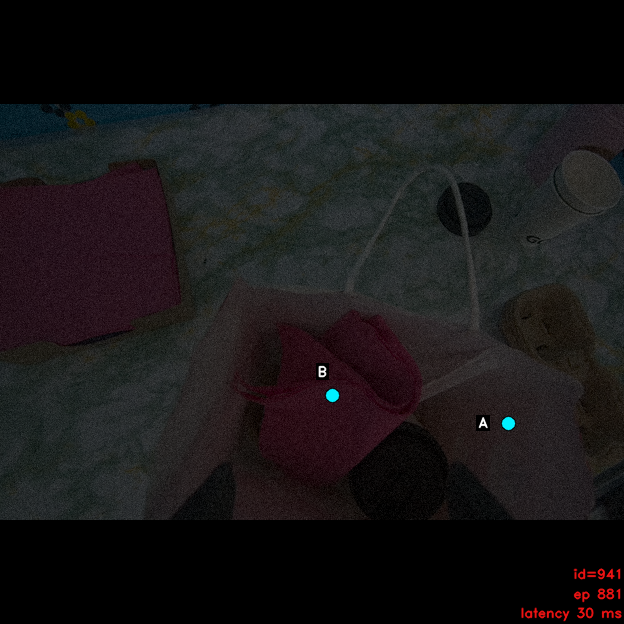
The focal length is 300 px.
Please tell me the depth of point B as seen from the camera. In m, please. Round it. 0.20
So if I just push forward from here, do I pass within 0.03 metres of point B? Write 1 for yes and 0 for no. 0
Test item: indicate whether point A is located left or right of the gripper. right
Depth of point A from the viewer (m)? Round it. 0.22
